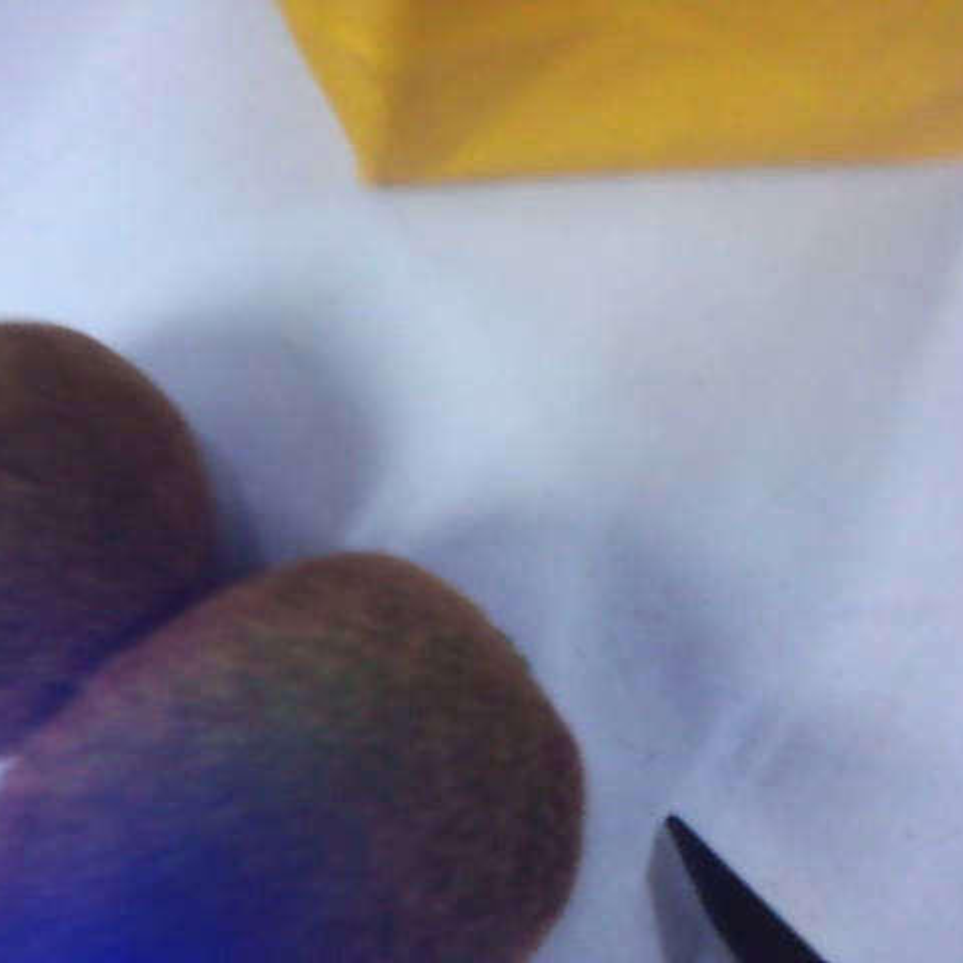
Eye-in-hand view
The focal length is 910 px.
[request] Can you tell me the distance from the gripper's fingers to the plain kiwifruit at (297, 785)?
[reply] That's about 0.009 m.
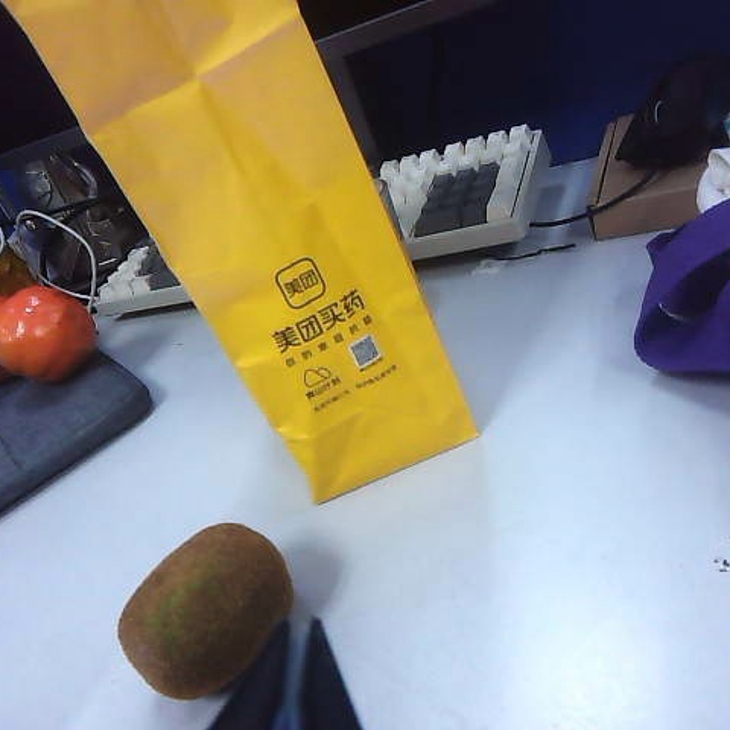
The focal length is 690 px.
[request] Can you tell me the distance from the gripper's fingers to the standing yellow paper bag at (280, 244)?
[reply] That's about 0.222 m.
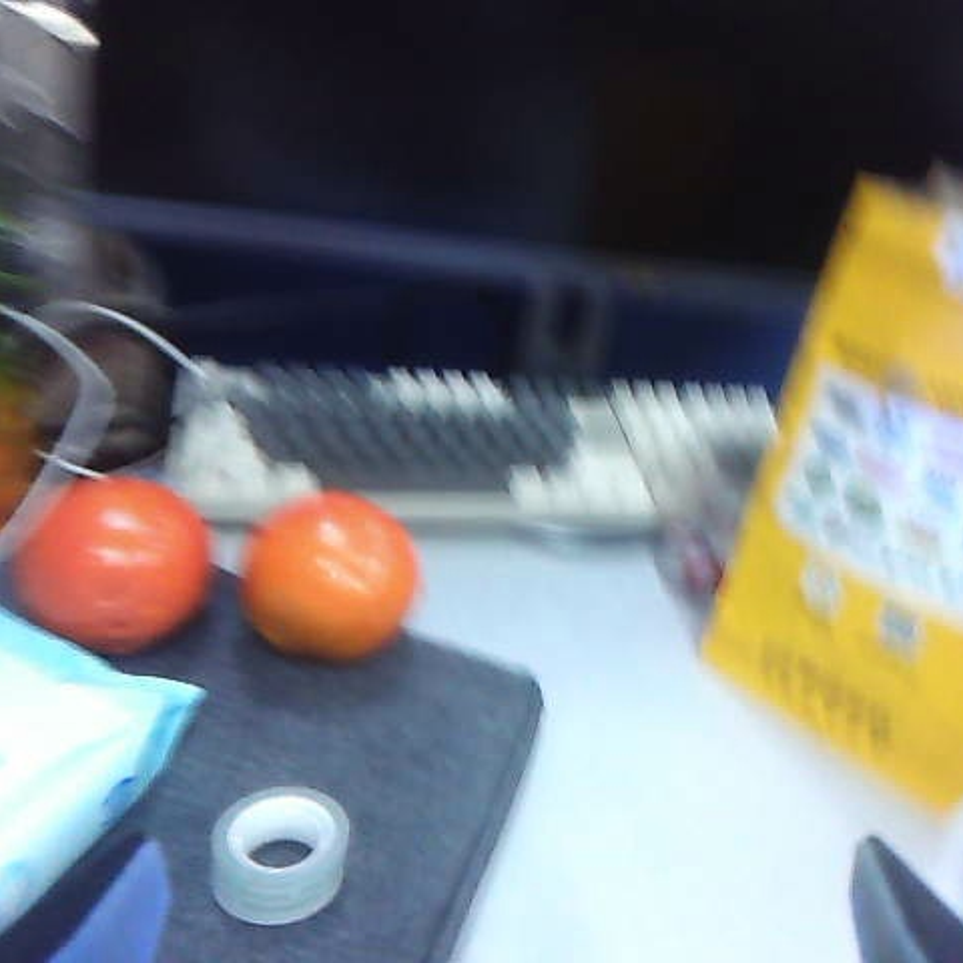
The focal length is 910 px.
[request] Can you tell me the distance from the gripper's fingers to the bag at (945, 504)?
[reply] That's about 0.344 m.
